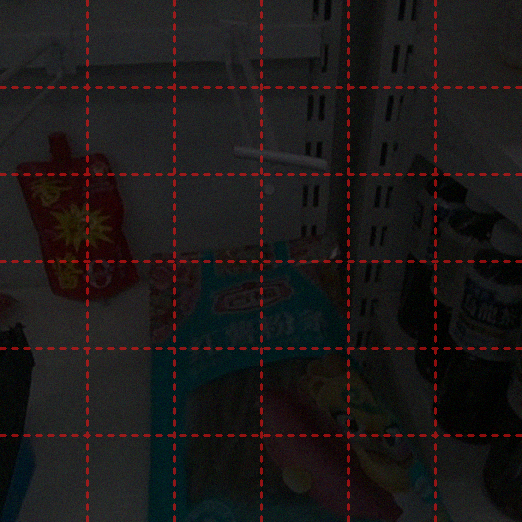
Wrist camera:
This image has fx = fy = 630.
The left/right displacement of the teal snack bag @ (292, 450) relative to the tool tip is 36 mm right.
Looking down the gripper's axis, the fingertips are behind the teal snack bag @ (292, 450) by 214 mm.
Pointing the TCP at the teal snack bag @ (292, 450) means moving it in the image down.
